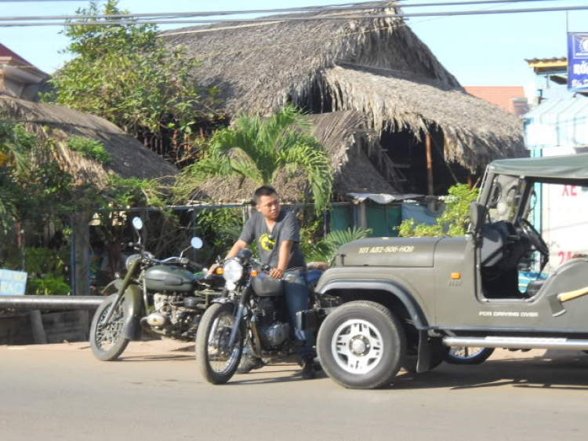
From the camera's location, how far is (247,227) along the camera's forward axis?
9.01m

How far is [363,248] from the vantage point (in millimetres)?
8195

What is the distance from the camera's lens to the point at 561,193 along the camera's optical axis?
10156mm

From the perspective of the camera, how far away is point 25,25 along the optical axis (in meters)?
14.1

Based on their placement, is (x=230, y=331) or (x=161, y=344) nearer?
(x=230, y=331)

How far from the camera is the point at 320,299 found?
8766mm

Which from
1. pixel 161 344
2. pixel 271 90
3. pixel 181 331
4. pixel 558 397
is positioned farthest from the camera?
pixel 271 90

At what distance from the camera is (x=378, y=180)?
62.2 feet

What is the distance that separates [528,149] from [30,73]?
47.0 ft

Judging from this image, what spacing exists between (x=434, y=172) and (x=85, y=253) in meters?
11.0

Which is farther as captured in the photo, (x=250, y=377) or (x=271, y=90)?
(x=271, y=90)

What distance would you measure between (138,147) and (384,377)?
11.7 meters

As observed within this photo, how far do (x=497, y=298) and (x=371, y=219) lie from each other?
1012 centimetres

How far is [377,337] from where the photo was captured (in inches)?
306

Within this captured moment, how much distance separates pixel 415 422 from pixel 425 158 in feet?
53.3

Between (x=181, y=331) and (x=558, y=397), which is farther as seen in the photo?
(x=181, y=331)

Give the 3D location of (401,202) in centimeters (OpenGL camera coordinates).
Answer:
(224, 38, -1817)

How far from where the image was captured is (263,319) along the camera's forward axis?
843cm

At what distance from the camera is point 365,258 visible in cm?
812

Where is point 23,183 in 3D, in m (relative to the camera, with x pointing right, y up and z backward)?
(-4.19, 0.58, -13.55)

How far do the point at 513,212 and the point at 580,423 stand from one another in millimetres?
2363

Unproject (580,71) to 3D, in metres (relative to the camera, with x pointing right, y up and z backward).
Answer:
(4.67, 2.43, -14.24)

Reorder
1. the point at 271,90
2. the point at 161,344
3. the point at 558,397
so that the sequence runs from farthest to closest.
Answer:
the point at 271,90 → the point at 161,344 → the point at 558,397
